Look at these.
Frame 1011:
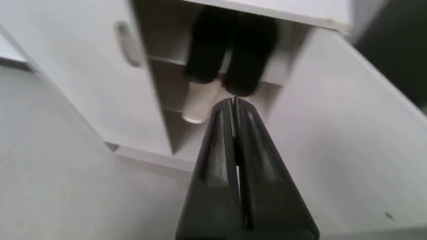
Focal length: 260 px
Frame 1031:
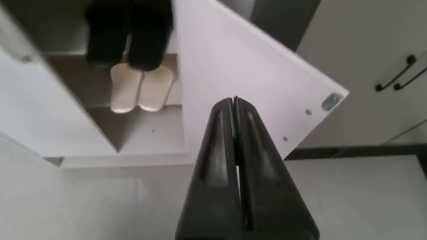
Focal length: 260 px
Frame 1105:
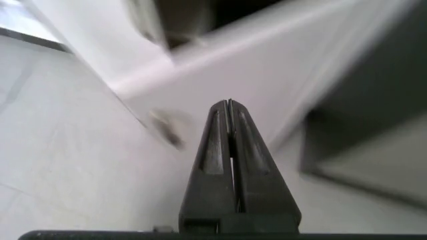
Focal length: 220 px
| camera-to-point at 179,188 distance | 92.5 centimetres |
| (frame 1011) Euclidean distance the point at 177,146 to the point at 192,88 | 29.9 centimetres |
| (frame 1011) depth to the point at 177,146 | 97.1 centimetres |
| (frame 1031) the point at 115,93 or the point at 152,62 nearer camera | the point at 152,62 |
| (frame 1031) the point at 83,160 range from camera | 104.2 centimetres |
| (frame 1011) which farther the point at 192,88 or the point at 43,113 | the point at 43,113 |
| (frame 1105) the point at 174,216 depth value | 88.7 centimetres |
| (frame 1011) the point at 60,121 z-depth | 112.6 centimetres |
